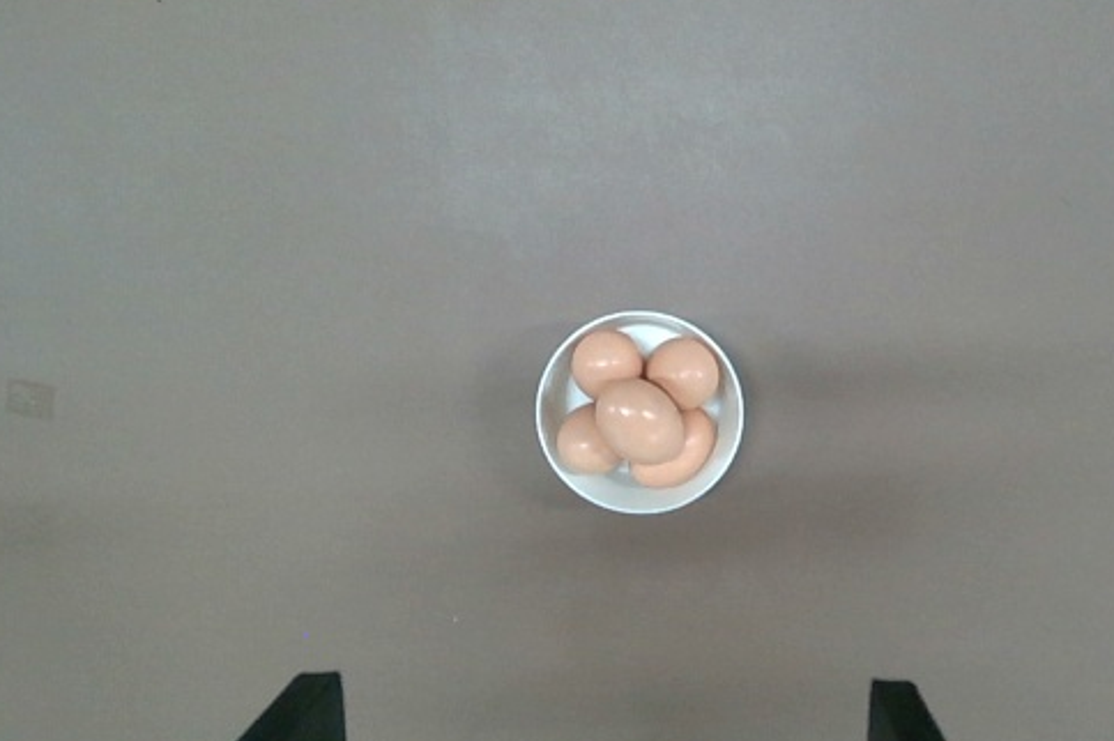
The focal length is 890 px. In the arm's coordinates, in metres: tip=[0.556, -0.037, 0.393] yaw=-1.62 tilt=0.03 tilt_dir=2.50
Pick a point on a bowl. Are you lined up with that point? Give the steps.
Bowl: at (613, 491)
Spot straight below the gripper: (657, 398)
Offset right in the image ≈ -0.028 m
Offset up in the image ≈ -0.059 m
Image right, in the arm's axes = (cos(yaw), sin(yaw)) = (cos(-1.62), sin(-1.62)) = (-0.049, -0.999)
Image up, in the arm's axes = (-sin(yaw), cos(yaw)) = (0.999, -0.049)
Move = offset right * image right + offset up * image up = -0.028 * (-0.049, -0.999) + (-0.059) * (0.999, -0.049) = (-0.058, 0.031) m
Target = tip + move = (0.556, -0.037) + (-0.058, 0.031) = (0.498, -0.006) m
Distance to move = sqrt((-0.058)^2 + 0.031^2) = 0.066 m
Lined up (within 0.02 m)? 0.066 >= 0.02, so no
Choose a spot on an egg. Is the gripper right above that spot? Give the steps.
Egg: at (638, 422)
Spot straight below the gripper: (657, 398)
Offset right in the image ≈ -0.010 m
Offset up in the image ≈ -0.013 m
Image right, in the arm's axes = (cos(yaw), sin(yaw)) = (cos(-1.62), sin(-1.62)) = (-0.049, -0.999)
Image up, in the arm's axes = (-sin(yaw), cos(yaw)) = (0.999, -0.049)
Move = offset right * image right + offset up * image up = -0.010 * (-0.049, -0.999) + (-0.013) * (0.999, -0.049) = (-0.012, 0.011) m
Target = tip + move = (0.556, -0.037) + (-0.012, 0.011) = (0.544, -0.026) m
Distance to move = sqrt((-0.012)^2 + 0.011^2) = 0.016 m
Lined up (within 0.02 m)? 0.016 < 0.02, so yes
